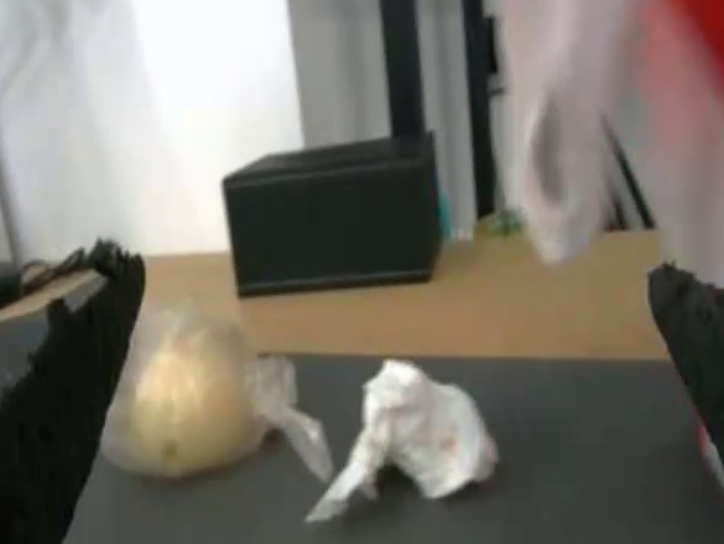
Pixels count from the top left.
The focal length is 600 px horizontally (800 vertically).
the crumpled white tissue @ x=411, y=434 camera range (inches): 12.0
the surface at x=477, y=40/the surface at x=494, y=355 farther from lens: surface at x=477, y=40
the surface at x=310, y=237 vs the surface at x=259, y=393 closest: surface at x=259, y=393
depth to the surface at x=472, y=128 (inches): 52.6
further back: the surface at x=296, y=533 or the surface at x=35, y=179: surface at x=35, y=179
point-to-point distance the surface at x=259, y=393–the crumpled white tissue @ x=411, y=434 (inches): 4.3
